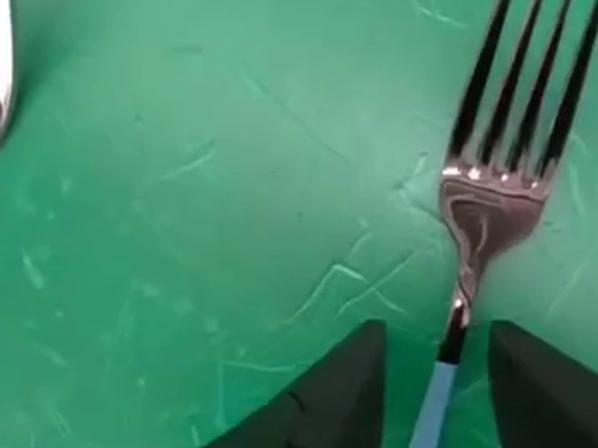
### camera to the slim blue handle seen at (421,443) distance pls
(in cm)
Depth: 10.7 cm.

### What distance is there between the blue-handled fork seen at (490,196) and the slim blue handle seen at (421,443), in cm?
Around 5.2 cm.

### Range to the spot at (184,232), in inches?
Close to 4.9 in.

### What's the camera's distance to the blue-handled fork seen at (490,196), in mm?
Around 109 mm.

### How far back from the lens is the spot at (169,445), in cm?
12.1 cm, roughly.

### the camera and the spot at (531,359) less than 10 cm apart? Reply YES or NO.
YES

